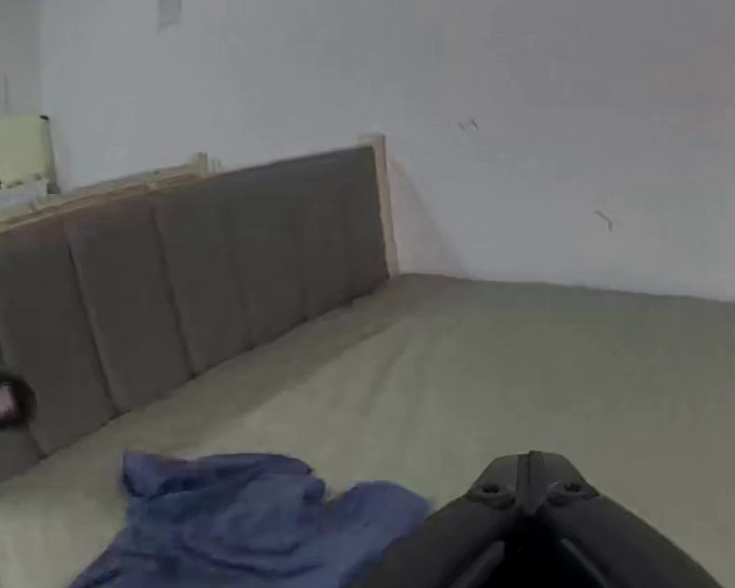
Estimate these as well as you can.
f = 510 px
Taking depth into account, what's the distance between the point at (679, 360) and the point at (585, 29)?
27.7 inches
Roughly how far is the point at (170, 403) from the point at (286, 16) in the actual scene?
45.3 inches
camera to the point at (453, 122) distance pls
46.1 inches
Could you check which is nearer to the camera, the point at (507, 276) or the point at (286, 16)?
the point at (507, 276)
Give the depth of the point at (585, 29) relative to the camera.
35.0 inches
